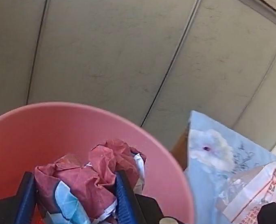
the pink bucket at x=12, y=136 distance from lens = 24.7 centimeters
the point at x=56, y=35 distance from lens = 62.5 centimeters
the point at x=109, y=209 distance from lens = 10.9 centimeters
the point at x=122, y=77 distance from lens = 74.7 centimeters
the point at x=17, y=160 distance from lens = 27.1 centimeters
